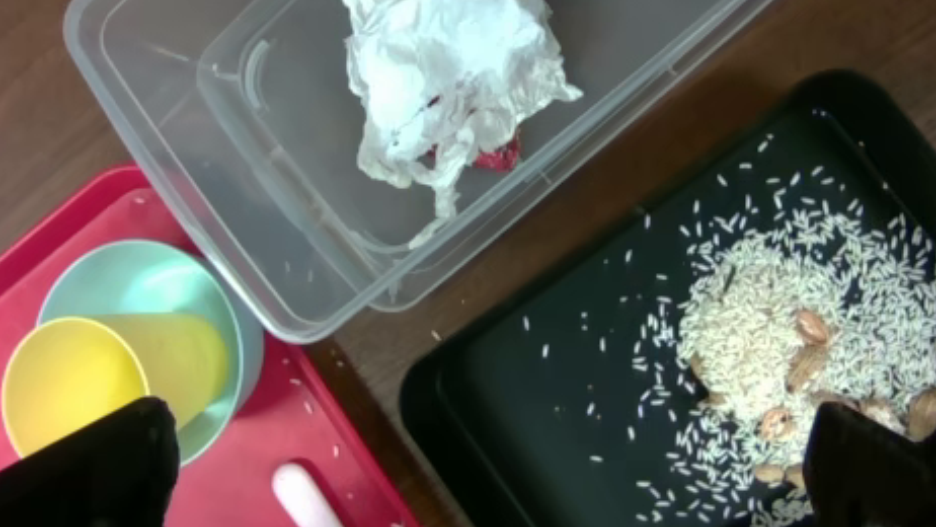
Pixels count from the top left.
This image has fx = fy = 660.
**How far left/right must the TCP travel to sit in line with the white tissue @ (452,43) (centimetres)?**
left by 1.9 centimetres

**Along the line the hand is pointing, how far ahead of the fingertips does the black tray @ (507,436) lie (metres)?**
about 0.192 metres

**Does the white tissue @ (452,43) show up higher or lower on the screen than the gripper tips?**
higher

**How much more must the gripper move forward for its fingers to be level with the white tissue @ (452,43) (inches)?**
about 9.5 inches

